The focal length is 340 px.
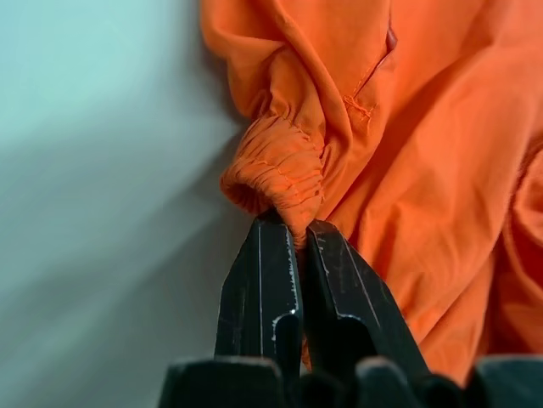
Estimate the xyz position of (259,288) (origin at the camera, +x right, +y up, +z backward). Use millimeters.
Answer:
(-1, -16, -61)

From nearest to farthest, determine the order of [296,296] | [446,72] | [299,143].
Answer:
1. [296,296]
2. [299,143]
3. [446,72]

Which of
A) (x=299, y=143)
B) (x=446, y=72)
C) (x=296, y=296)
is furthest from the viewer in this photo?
(x=446, y=72)

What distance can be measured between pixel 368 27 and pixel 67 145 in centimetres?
10.3

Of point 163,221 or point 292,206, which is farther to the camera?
point 163,221

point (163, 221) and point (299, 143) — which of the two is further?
point (163, 221)

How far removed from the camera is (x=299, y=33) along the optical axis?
0.09 meters

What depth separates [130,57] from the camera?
0.355 ft

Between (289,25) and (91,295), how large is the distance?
114 millimetres

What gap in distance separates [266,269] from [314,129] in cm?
5.0

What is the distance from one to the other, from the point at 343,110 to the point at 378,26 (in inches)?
1.23

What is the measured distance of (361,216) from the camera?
10.7 cm

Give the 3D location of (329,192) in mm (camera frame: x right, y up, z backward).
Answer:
(19, 3, -102)

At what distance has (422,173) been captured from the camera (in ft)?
0.38

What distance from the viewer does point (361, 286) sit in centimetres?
6.6

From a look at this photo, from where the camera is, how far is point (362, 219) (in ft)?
0.35

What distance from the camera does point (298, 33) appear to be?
0.306ft

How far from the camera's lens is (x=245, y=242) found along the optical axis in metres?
0.07

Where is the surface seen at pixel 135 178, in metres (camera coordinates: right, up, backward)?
(-0.047, 0.009, -0.119)

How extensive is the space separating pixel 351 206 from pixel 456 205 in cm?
4.5

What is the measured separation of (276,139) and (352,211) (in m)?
0.04

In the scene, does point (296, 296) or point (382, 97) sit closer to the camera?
point (296, 296)

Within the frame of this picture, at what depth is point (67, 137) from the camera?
0.11 metres
